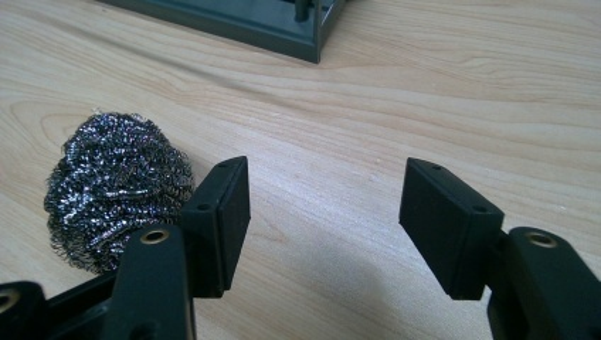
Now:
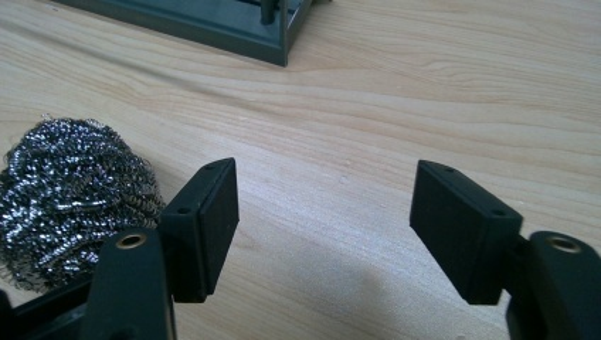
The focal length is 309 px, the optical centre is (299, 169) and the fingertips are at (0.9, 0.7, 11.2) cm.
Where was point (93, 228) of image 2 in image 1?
[136, 215]
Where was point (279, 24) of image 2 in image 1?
[313, 21]
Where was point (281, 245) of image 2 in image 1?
[309, 240]
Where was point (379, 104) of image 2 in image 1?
[412, 102]
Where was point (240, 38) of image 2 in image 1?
[274, 36]
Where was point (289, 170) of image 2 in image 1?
[319, 167]
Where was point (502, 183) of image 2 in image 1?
[542, 186]
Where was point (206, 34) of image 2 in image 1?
[241, 32]
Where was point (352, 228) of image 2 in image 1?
[380, 226]
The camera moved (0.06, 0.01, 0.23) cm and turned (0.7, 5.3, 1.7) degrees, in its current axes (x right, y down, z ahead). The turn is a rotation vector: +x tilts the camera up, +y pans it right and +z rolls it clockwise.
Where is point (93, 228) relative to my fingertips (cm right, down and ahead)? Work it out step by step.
Same point in image 1: (136, 215)
Lens distortion: small
Corrected for the turn = (136, 215) rotated by (-0.7, -5.3, -1.7) degrees = (99, 227)
Parallax in x = 99 - 93 = 6 px, too small to triangulate
Depth ~ 9.4 cm
Right of the camera = (x - centre x) * depth / focal length = (93 - 299) * 9.4 / 309 = -6.3 cm
Down from the camera = (y - centre y) * depth / focal length = (228 - 169) * 9.4 / 309 = 1.8 cm
Offset = (right, down, depth) - fingertips = (-6.3, 1.8, 9.4) - (0.9, 0.7, 11.2) = (-7.2, 1.1, -1.8) cm
Between the fingers? no
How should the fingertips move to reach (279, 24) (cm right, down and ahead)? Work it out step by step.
Same point in image 1: (313, 21)
Lens distortion: small
Corrected for the turn = (313, 21) rotated by (-0.7, -5.3, -1.7) degrees = (280, 26)
Parallax in y = 26 - 24 = 2 px, too small to triangulate
Depth ~ 18.2 cm
Right of the camera = (x - centre x) * depth / focal length = (279 - 299) * 18.2 / 309 = -1.2 cm
Down from the camera = (y - centre y) * depth / focal length = (24 - 169) * 18.2 / 309 = -8.5 cm
Offset = (right, down, depth) - fingertips = (-1.2, -8.5, 18.2) - (0.9, 0.7, 11.2) = (-2.1, -9.2, 7.0) cm
Between the fingers? no
